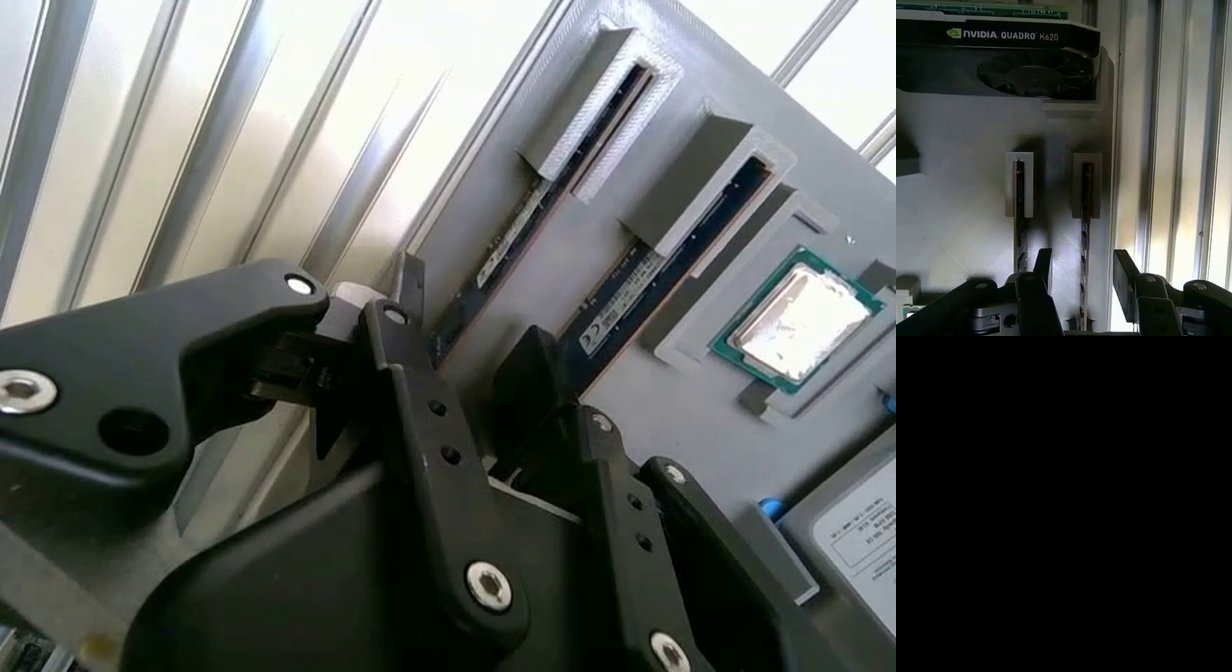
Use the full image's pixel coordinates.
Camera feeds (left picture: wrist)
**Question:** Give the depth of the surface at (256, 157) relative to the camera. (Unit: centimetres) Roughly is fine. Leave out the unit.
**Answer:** 15

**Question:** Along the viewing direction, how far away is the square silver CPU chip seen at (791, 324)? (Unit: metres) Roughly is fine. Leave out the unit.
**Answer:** 0.16

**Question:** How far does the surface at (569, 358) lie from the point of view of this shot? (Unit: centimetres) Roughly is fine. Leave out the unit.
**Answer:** 16

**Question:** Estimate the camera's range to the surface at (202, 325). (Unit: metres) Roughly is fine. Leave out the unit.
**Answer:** 0.08

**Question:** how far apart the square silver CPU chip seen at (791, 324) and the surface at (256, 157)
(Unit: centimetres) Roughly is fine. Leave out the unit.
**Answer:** 16

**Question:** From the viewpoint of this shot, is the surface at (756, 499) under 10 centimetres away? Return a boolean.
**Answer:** false

